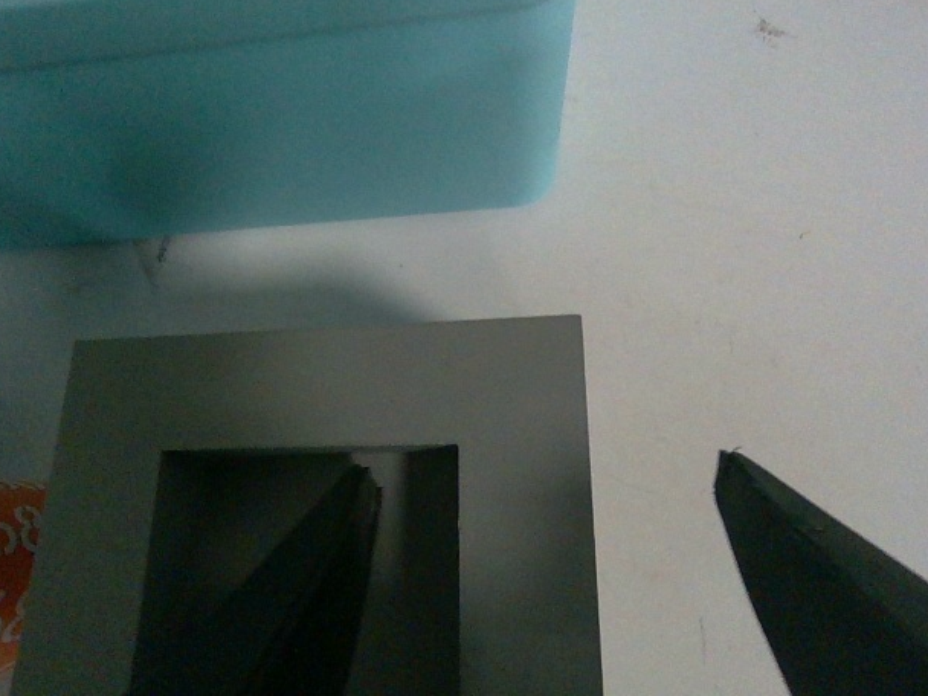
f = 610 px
> How far is the box at (310, 124) displaced vertically from the end effector's aim, in the end effector frame?
Nudge it 4.3 centimeters up.
> Is the box at (310, 124) sitting left or right of the fingertips?
Left, I think.
> how far do the fingers have to go forward to get to the box at (310, 124)
Approximately 6.6 centimeters.
